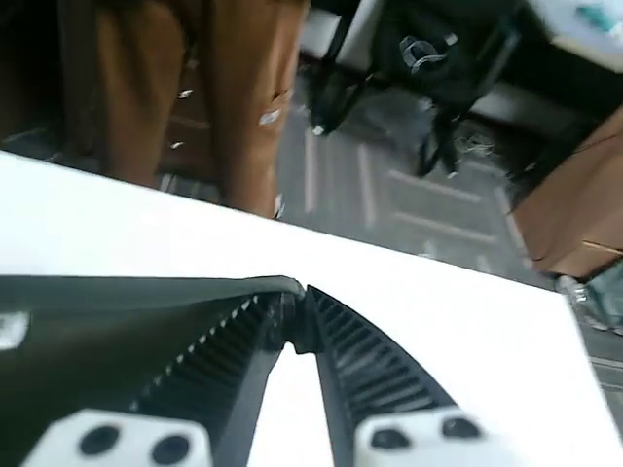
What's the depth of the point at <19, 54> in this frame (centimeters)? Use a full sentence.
The point at <19, 54> appears at a camera distance of 119.8 cm.
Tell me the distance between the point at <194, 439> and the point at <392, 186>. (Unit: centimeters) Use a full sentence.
The point at <194, 439> and the point at <392, 186> are 158.3 cm apart.
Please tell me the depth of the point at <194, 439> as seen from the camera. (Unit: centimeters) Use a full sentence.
Looking through the camera, the point at <194, 439> is about 7.2 cm away.
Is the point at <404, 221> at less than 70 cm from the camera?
no
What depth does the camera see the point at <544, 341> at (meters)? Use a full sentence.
Looking through the camera, the point at <544, 341> is about 0.478 m away.
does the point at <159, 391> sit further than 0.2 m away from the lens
no
